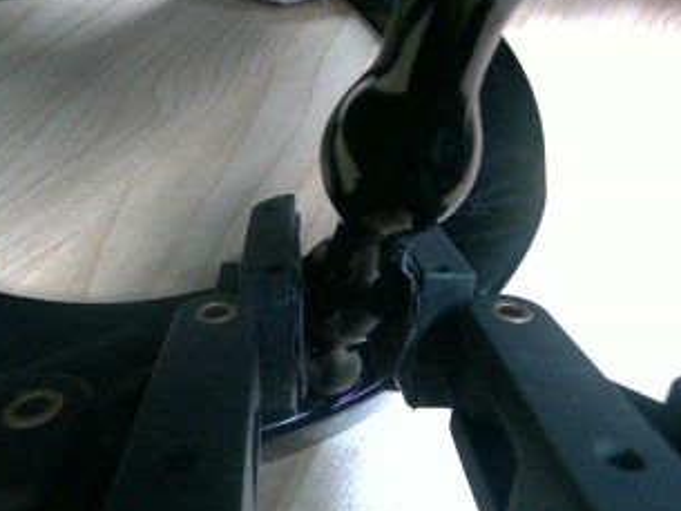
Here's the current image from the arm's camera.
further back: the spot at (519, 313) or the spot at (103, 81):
The spot at (103, 81).
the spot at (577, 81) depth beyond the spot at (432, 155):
13.8 cm.
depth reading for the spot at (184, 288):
12.5 cm.
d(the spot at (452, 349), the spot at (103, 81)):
15.2 cm.
